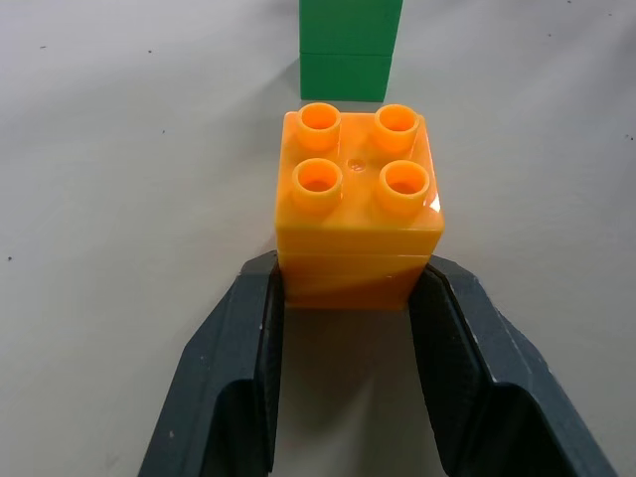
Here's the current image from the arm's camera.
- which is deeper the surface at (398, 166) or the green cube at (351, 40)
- the green cube at (351, 40)
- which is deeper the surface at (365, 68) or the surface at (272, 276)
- the surface at (365, 68)
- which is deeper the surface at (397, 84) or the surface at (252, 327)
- the surface at (397, 84)
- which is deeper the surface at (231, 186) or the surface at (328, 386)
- the surface at (231, 186)
